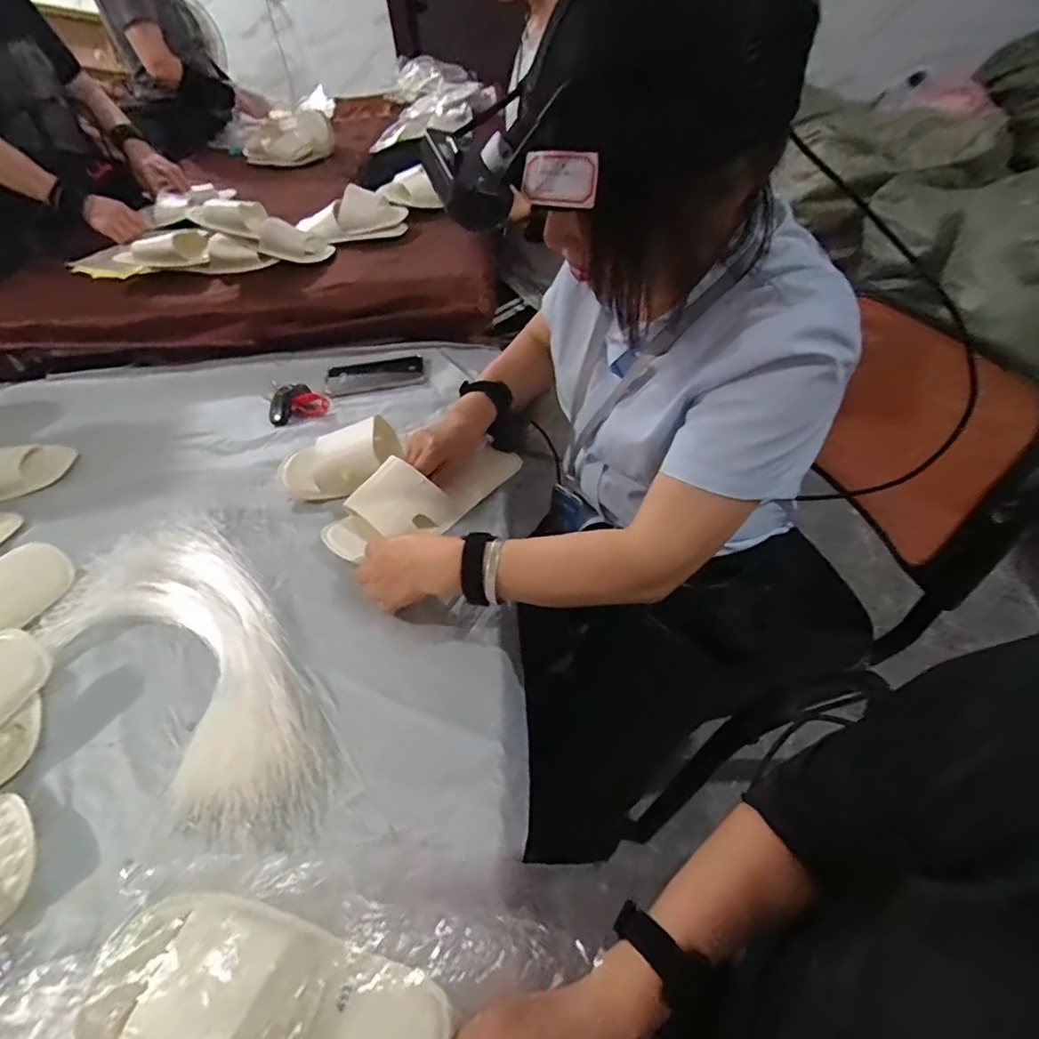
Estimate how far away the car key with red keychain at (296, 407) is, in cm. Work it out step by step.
Opposite edges: (268, 416), (329, 401)
True size ≈ 9.9 cm
Apparent size = √((329 − 268)² + (416 − 401)²) = 63 px
Focal length ≈ 560 px
Depth = focal length × true size ÷ apparent size = 560 × 9.9 ÷ 63 = 88.0 cm
